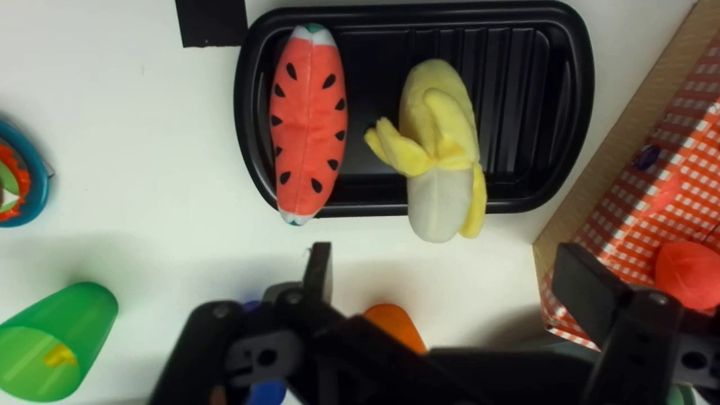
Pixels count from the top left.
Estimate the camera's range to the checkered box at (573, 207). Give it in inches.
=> Around 12.9 inches
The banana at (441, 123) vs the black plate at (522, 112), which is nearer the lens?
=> The banana
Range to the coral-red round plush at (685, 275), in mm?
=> Around 324 millimeters
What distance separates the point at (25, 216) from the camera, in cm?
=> Around 35.0 centimeters
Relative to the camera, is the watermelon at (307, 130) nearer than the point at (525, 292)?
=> Yes
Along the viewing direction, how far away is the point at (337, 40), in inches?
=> Around 12.0 inches
